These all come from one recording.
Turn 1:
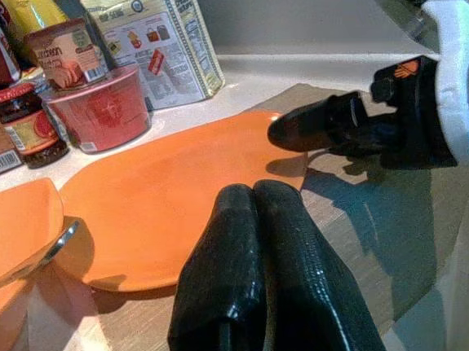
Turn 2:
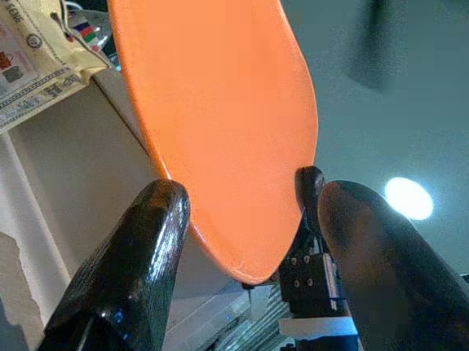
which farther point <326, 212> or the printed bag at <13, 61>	the printed bag at <13, 61>
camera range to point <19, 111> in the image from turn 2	40.0cm
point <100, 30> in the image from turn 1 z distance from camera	45.0cm
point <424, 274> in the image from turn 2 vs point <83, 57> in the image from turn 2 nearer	point <424, 274> in the image from turn 2
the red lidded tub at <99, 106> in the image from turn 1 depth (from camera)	38.6cm
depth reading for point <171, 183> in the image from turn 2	9.3cm
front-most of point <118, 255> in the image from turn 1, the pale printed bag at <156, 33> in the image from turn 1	point <118, 255> in the image from turn 1
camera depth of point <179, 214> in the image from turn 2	8.5cm
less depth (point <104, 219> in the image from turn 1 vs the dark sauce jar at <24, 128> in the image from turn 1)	point <104, 219> in the image from turn 1
